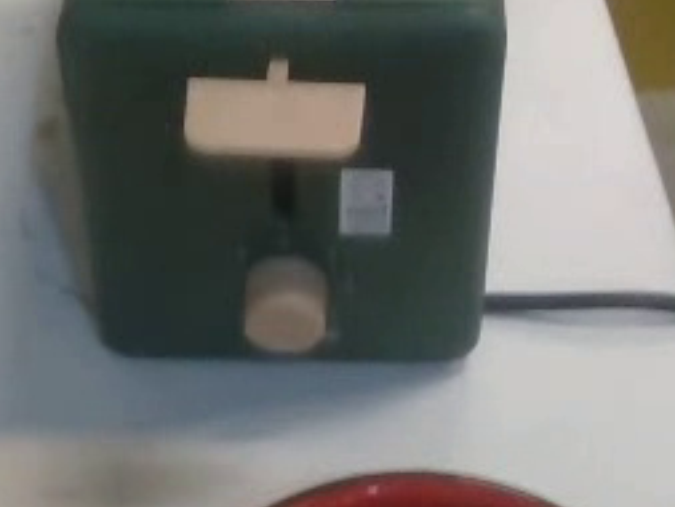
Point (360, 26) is 0.15 m above the table.
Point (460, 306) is 0.04 m above the table.
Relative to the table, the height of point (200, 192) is 0.09 m.
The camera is 0.45 m above the table.
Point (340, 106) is 0.14 m above the table.
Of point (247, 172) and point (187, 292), point (187, 292) is lower.
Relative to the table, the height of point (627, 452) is 0.00 m.
